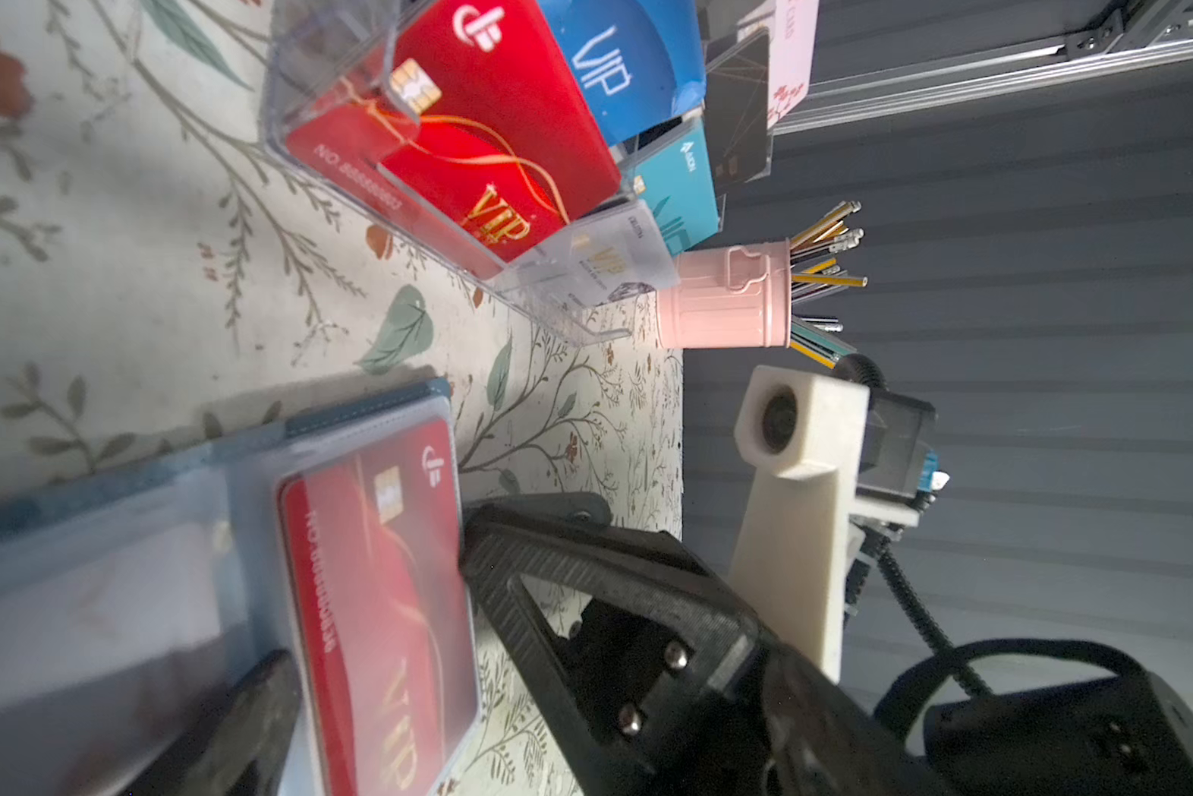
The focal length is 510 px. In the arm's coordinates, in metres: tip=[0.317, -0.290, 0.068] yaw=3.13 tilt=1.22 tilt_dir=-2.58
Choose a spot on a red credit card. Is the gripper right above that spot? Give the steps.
Red credit card: at (382, 620)
Going straight down, the gripper lands at: (352, 643)
Offset right in the picture ≈ 0.009 m
Offset up in the picture ≈ 0.001 m
Picture right, in the arm's axes = (cos(yaw), sin(yaw)) = (cos(3.13), sin(3.13)) = (-1.000, 0.012)
Picture up, in the arm's axes = (-sin(yaw), cos(yaw)) = (-0.012, -1.000)
Move = offset right × picture right + offset up × picture up = 0.009 × (-1.000, 0.012) + 0.001 × (-0.012, -1.000) = (-0.009, -0.001) m
New position = tip + move = (0.317, -0.290) + (-0.009, -0.001) = (0.308, -0.291) m
Distance to move = √((-0.009)² + (-0.001)²) = 0.009 m
Lined up (within 0.02 m)? 0.009 < 0.02, so yes
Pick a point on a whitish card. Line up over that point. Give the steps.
Whitish card: at (36, 620)
Going straight down, the gripper lands at: (352, 643)
Offset right in the picture ≈ -0.051 m
Offset up in the picture ≈ 0.019 m
Picture right, in the arm's axes = (cos(yaw), sin(yaw)) = (cos(3.13), sin(3.13)) = (-1.000, 0.012)
Picture up, in the arm's axes = (-sin(yaw), cos(yaw)) = (-0.012, -1.000)
Move = offset right × picture right + offset up × picture up = -0.051 × (-1.000, 0.012) + 0.019 × (-0.012, -1.000) = (0.051, -0.020) m
New position = tip + move = (0.317, -0.290) + (0.051, -0.020) = (0.368, -0.310) m
Distance to move = √(0.051² + (-0.020)²) = 0.055 m
Already lined up (within 0.02 m)? 0.055 ≥ 0.02, so no
